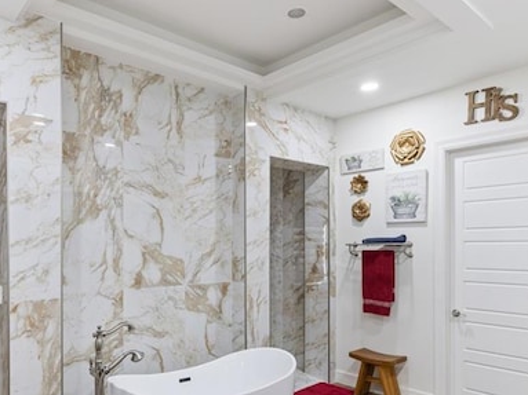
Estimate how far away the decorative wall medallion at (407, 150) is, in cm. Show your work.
Edges: (407, 129), (407, 165)
Physical size ≈ 31.5 cm
Apparent size = 165 - 129 = 36 px
Focal length ≈ 430 px
Depth = focal length · physical size / apparent size = 430 · 31.5 / 36 = 376.2 cm
